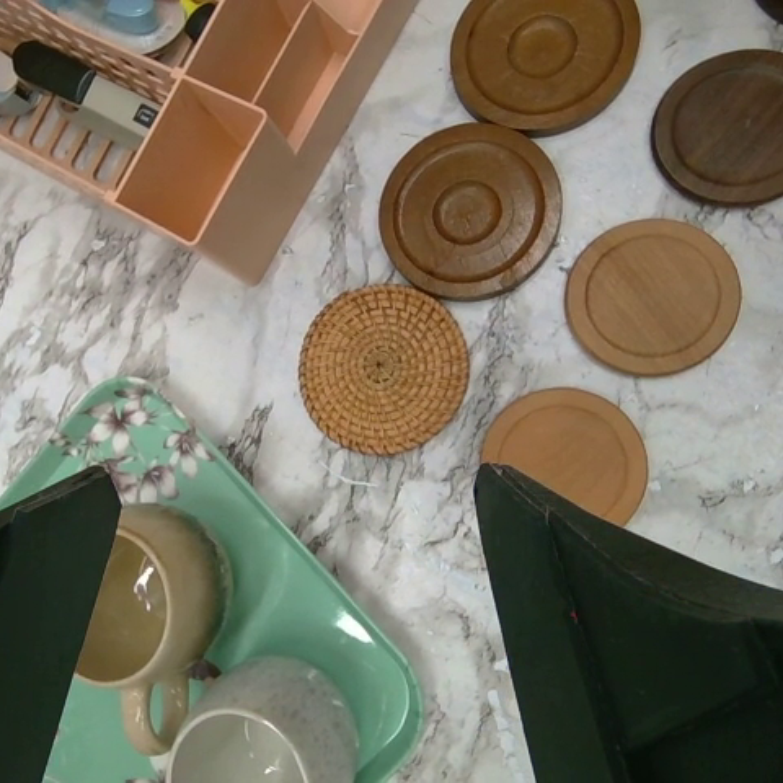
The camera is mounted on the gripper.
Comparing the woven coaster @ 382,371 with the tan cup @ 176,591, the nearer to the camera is the tan cup.
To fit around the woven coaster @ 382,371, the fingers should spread 4 in.
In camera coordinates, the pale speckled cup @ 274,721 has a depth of 12 in.
